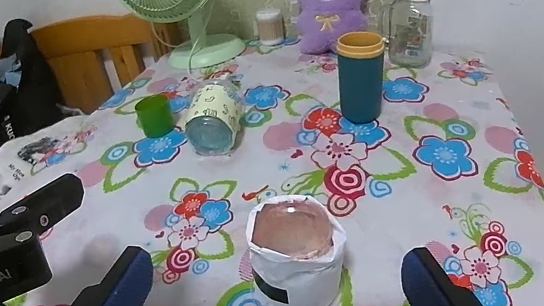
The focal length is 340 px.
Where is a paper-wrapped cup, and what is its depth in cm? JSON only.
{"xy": [297, 264], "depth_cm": 20.2}
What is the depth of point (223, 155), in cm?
42.0
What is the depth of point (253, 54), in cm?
70.1
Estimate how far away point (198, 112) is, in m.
0.386
